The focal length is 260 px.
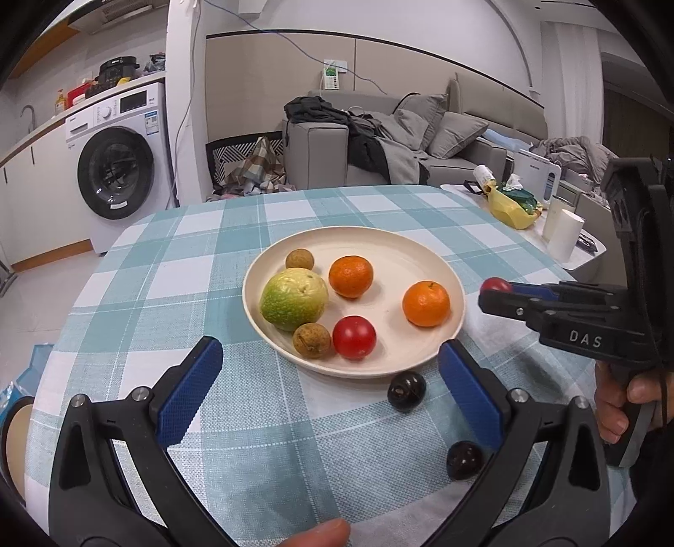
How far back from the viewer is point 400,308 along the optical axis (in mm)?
225

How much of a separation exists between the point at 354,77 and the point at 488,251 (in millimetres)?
1717

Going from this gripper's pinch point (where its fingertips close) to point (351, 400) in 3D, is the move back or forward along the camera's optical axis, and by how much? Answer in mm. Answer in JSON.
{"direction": "forward", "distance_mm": 26}

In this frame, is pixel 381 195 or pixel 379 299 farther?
pixel 381 195

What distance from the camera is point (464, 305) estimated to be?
192 mm

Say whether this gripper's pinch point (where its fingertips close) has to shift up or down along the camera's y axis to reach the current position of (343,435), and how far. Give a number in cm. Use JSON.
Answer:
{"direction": "down", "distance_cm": 7.1}

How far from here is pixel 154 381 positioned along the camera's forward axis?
15.1 cm

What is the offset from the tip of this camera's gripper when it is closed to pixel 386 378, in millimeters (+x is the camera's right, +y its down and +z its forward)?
(41, 48, 40)

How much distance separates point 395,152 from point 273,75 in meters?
0.982

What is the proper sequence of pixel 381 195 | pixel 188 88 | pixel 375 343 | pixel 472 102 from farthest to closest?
pixel 472 102, pixel 188 88, pixel 381 195, pixel 375 343

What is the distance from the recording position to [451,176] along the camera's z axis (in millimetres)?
1257

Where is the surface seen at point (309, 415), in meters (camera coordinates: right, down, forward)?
(-0.013, 0.098, 0.146)

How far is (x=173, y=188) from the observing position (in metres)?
1.082

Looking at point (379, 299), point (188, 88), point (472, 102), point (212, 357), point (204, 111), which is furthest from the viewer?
point (472, 102)

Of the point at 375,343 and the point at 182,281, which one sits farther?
the point at 182,281

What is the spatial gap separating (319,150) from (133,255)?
883 millimetres

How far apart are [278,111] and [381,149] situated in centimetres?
83.5

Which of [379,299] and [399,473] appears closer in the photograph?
[399,473]

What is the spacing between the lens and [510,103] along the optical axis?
5.775 feet

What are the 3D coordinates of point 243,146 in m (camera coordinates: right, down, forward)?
(-0.552, -0.759, 1.481)

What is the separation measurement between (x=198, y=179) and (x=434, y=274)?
4.016 ft

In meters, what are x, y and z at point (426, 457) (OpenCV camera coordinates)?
(0.059, 0.119, 0.118)

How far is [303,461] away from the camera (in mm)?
119

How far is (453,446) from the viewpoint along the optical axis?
4.51 inches

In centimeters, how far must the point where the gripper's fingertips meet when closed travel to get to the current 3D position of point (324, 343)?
4.5

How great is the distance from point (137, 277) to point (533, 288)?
1.349 feet

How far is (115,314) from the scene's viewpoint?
0.201 m
